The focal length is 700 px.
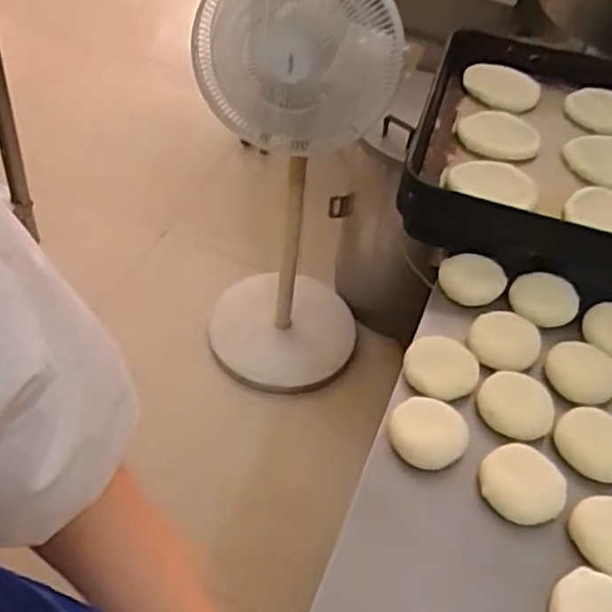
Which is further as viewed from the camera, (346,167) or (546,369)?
(346,167)

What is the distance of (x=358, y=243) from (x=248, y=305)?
1.161 feet

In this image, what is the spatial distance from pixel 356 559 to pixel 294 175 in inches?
40.13

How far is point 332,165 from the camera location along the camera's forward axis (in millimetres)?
1549

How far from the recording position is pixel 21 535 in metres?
0.378

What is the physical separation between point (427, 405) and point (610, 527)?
0.563 feet

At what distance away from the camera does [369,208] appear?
157.5cm

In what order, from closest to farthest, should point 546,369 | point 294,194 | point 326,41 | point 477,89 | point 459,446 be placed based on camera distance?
point 459,446, point 546,369, point 477,89, point 326,41, point 294,194

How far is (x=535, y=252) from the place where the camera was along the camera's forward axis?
76.7cm

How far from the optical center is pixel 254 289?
6.033ft

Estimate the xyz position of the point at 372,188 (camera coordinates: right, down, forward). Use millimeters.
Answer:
(145, -257, 1526)

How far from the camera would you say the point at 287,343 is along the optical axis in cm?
179.5

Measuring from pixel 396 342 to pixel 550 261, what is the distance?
0.998m

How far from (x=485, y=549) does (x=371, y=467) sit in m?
0.110

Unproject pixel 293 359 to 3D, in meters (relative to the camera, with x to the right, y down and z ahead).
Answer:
(-0.031, 0.133, 1.794)

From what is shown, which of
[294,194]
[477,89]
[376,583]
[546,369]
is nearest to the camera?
[376,583]

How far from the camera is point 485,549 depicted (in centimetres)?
58.3

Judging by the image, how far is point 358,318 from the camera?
5.894 ft

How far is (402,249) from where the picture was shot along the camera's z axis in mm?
1577

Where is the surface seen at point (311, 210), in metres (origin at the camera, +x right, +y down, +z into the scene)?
(0.014, -0.233, 1.703)

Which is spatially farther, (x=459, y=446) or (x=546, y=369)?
(x=546, y=369)

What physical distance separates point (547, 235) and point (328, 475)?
1239 millimetres

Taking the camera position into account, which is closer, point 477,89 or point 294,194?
point 477,89
